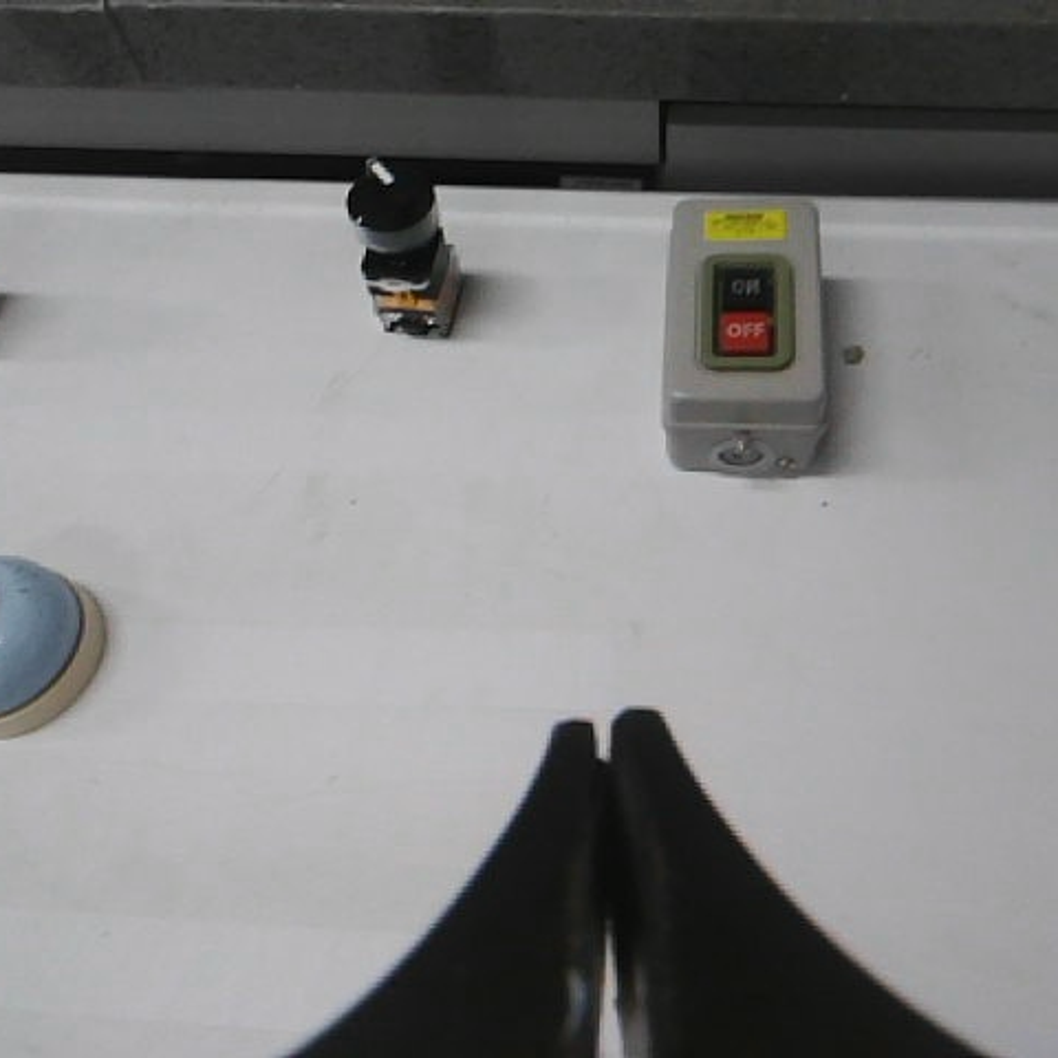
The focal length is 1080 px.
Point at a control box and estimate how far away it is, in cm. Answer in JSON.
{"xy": [746, 373], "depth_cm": 38.3}
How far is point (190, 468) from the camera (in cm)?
43.3
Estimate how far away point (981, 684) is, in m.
0.371
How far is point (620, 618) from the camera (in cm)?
39.1
